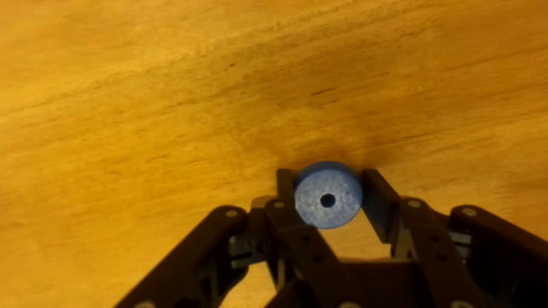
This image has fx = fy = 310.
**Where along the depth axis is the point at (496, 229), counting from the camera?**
Around 10.9 cm

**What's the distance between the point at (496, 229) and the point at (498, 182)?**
Around 7.2 cm

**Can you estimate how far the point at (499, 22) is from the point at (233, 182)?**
Around 15.5 cm

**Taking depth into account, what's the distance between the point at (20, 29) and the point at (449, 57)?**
Around 22.4 cm

